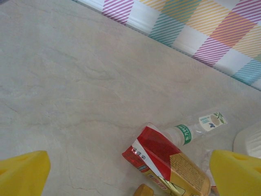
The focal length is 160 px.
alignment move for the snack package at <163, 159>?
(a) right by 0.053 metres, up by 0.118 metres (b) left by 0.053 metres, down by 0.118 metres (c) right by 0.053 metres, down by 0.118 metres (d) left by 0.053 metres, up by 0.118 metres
(c) right by 0.053 metres, down by 0.118 metres
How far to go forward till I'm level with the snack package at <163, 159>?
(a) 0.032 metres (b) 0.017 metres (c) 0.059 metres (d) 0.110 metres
(d) 0.110 metres
